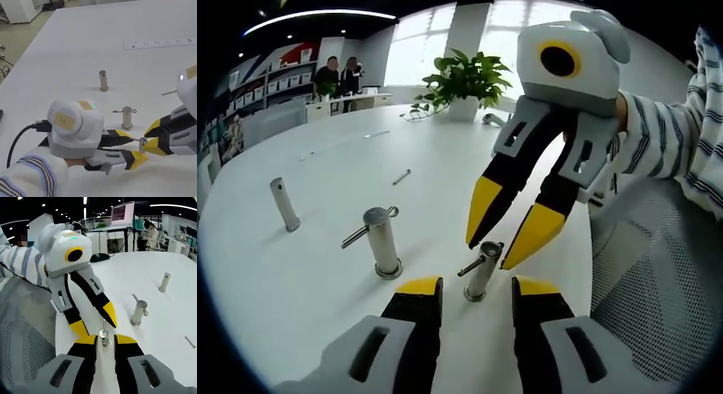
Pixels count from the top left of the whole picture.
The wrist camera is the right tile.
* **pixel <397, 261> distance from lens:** 15cm.
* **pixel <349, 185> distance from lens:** 25cm.
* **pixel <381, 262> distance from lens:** 13cm.
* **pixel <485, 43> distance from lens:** 192cm.
